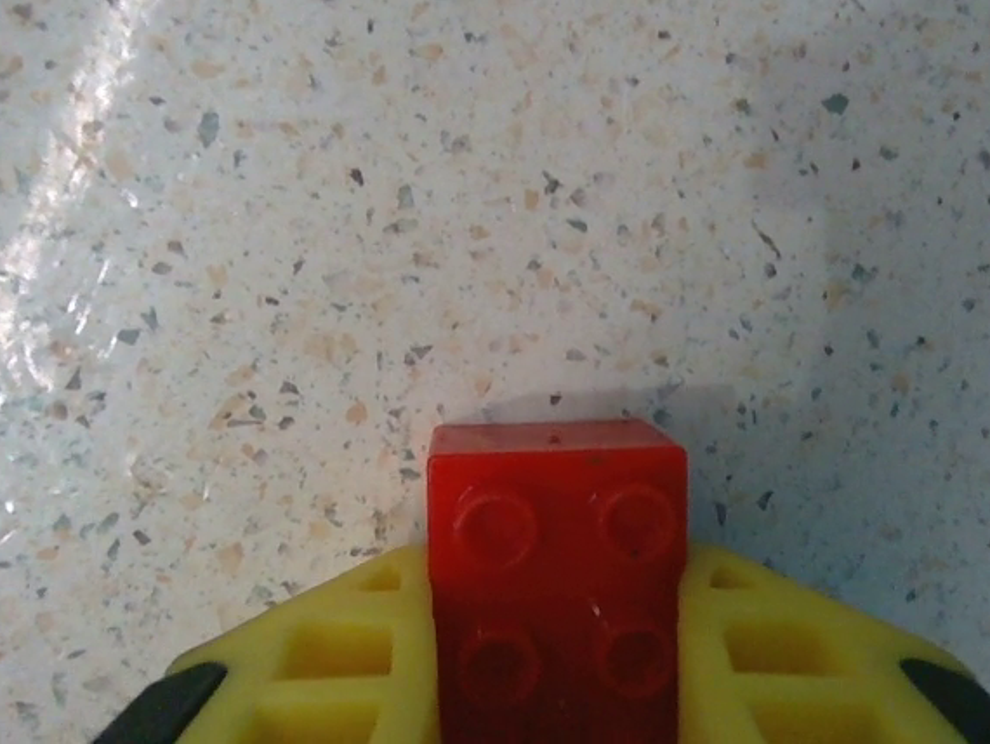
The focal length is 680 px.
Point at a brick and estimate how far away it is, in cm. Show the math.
Position in the image: (556, 590)
Opposite edges: (431, 582), (678, 582)
Apparent size = 678 - 431 = 247 px
Actual size ≈ 2.9 cm
Distance from the camera = focal length * actual size / apparent size = 680 * 2.9 / 247 = 8.0 cm
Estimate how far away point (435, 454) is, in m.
0.080
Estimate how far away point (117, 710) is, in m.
0.056
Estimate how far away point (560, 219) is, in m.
0.098
